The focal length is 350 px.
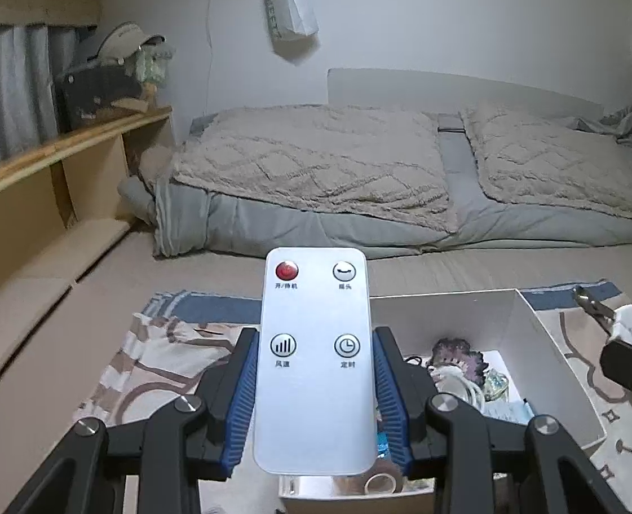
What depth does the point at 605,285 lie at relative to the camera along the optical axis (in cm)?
55.9

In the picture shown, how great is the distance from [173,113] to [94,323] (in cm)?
81.8

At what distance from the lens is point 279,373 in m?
0.104

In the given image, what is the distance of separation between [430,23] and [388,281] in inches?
33.49

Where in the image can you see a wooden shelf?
[5, 214]

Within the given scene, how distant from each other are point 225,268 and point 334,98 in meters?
0.657

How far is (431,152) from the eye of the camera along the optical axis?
2.764 ft

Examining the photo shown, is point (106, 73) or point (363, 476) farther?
point (106, 73)

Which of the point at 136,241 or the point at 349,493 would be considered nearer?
the point at 349,493

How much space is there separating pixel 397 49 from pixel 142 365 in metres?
1.081

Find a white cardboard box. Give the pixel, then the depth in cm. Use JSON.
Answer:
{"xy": [549, 348], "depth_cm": 32.7}

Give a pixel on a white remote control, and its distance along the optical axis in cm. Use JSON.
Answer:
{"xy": [316, 360], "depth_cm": 10.5}

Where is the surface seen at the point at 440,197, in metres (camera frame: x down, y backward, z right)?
(-0.137, -0.767, 0.290)

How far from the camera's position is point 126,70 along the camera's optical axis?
78.3cm

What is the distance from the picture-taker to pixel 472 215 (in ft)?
2.514

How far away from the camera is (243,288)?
0.653 metres

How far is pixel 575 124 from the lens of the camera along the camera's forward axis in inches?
36.58

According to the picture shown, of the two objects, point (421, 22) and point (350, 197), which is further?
point (421, 22)

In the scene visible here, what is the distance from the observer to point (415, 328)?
1.467 feet

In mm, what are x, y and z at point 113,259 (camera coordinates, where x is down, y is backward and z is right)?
(7, -732, -485)
